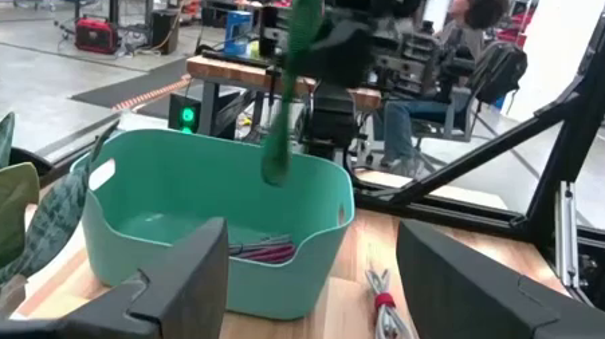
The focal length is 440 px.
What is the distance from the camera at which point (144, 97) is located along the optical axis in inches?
148.46

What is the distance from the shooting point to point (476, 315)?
73 millimetres

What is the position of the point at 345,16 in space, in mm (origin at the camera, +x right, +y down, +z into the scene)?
(41, -147, 419)

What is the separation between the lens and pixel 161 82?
14.254 feet

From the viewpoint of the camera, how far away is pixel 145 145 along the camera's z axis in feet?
1.759

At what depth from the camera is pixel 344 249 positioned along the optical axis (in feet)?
1.922

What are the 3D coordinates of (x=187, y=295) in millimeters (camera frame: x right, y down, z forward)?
(-19, 21, 72)

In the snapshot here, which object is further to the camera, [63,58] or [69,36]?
[69,36]

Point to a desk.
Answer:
(387,98)

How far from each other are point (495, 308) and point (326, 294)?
1.446 ft

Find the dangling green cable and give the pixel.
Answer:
[285,102]

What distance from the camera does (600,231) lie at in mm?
736

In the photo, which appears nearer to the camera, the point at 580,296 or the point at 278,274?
the point at 278,274

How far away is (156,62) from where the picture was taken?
16.350 ft

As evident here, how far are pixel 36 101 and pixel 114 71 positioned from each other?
49.63 inches

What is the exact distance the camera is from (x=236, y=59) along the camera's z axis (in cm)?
178.3

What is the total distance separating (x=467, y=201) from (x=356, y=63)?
0.439 metres

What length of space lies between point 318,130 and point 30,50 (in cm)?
510.1

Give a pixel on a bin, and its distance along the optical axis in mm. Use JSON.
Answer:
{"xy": [282, 286], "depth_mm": 408}

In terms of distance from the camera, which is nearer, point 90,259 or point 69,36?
point 90,259
